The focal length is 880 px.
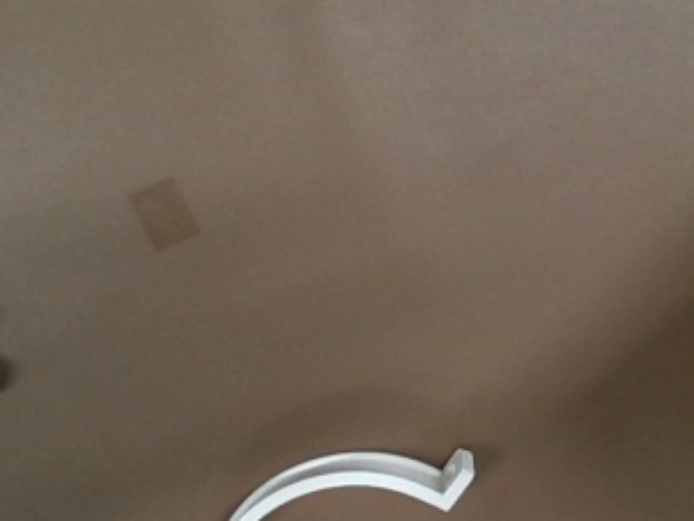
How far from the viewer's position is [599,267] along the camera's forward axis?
0.432 metres

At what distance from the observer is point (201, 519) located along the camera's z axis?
45.7cm

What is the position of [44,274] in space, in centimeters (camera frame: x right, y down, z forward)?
(-14.2, 0.7, 43.4)

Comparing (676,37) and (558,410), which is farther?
(558,410)

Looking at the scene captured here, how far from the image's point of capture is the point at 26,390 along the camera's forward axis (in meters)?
0.445

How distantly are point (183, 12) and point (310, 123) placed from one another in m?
0.074

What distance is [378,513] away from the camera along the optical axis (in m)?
0.456

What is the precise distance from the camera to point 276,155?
424 millimetres

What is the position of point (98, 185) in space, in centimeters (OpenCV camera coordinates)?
(-11.4, -3.4, 42.7)

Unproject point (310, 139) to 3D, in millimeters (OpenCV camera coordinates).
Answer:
(-16, -56, 422)

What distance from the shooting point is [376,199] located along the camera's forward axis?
16.80 inches

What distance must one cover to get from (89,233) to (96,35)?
3.53 inches

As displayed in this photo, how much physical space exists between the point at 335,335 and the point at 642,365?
0.521 feet

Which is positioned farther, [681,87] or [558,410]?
[558,410]

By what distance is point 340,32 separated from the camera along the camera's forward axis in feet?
1.357

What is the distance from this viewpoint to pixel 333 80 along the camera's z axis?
417 millimetres

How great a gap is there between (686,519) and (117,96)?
36.2cm

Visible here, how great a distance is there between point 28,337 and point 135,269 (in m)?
0.062

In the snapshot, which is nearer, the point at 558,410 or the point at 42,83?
the point at 42,83

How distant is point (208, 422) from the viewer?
0.447m

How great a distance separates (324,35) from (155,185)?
0.105 meters
